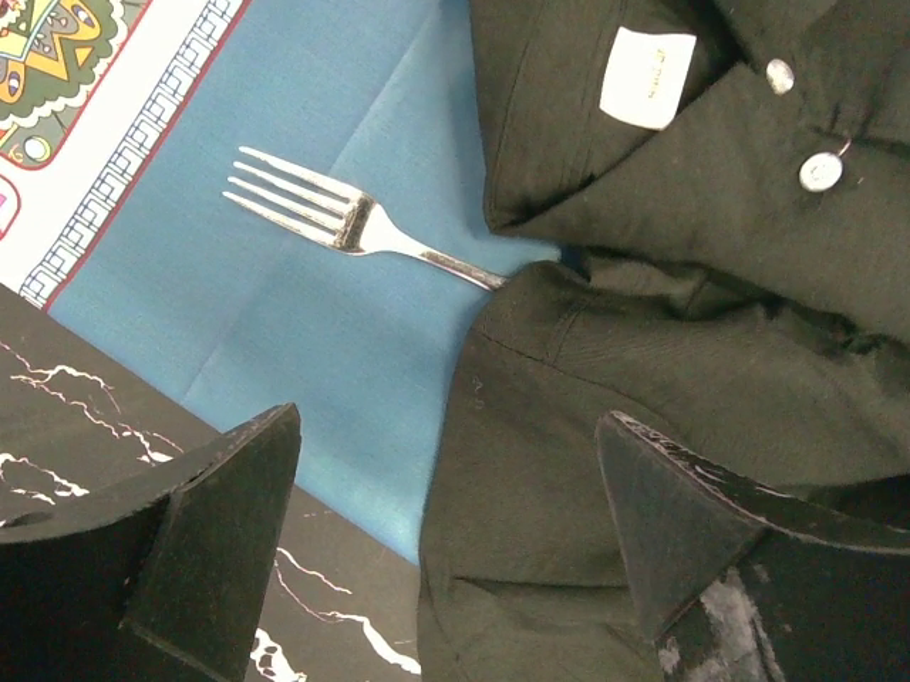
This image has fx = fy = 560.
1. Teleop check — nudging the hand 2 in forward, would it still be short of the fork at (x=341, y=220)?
Yes.
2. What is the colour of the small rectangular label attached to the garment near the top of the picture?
White
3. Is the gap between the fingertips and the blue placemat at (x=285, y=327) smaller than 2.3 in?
No.
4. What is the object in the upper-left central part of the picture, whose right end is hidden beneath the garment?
A fork
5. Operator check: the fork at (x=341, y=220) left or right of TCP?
left
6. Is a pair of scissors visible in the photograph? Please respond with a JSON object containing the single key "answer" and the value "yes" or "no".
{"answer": "no"}
